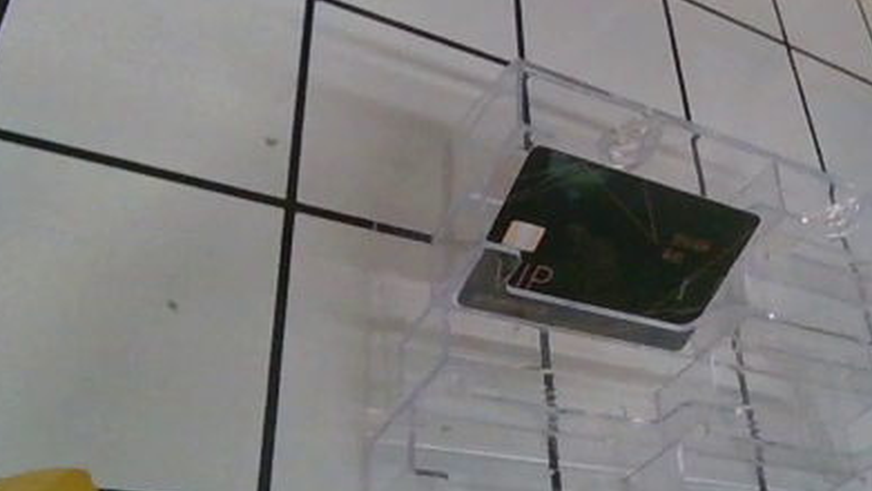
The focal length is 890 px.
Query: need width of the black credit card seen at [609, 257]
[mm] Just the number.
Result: 51
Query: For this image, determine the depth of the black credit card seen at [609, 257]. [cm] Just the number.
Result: 26.2
